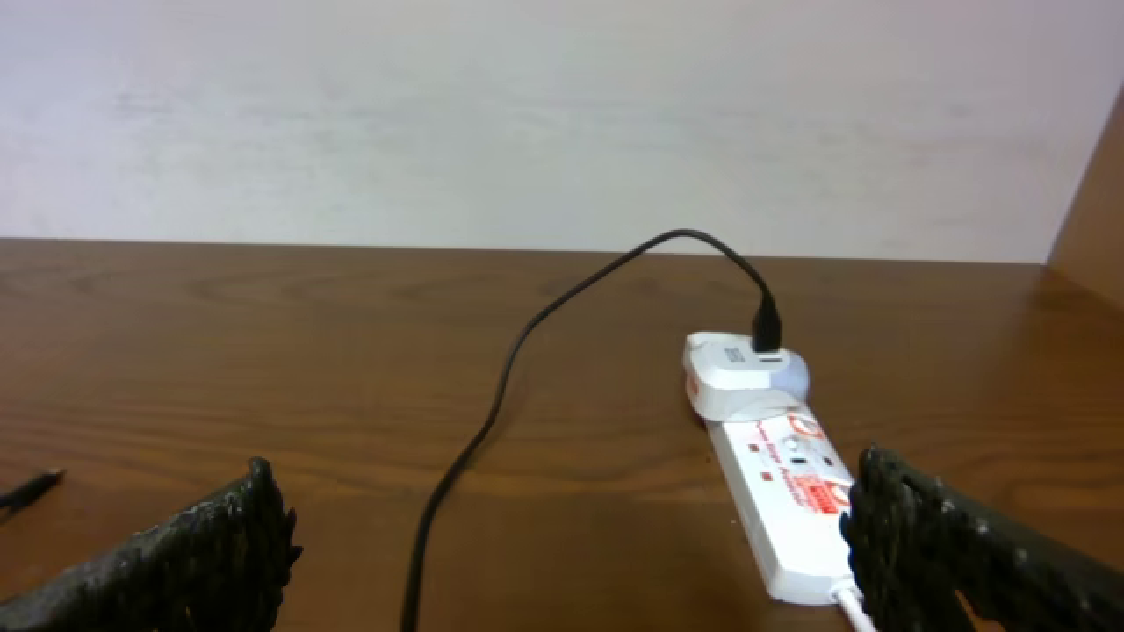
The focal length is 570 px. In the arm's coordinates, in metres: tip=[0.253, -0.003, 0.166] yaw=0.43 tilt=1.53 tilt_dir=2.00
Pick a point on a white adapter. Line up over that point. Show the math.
White adapter: at (791, 480)
Spot straight below the gripper: below the image
Gap right in the image ≈ 0.127 m
Gap up in the image ≈ 0.162 m
Image right, in the arm's axes = (cos(yaw), sin(yaw)) = (cos(0.43), sin(0.43)) = (0.909, 0.417)
Image up, in the arm's axes = (-sin(yaw), cos(yaw)) = (-0.417, 0.909)
Move = gap right · image right + gap up · image up = 0.127 · (0.909, 0.417) + 0.162 · (-0.417, 0.909) = (0.048, 0.200) m
Goal = tip + move = (0.253, -0.003) + (0.048, 0.200) = (0.301, 0.197) m
Distance to move = √(0.048² + 0.200²) = 0.206 m
Lined up to begin with (within 0.02 m)? 0.206 ≥ 0.02, so no
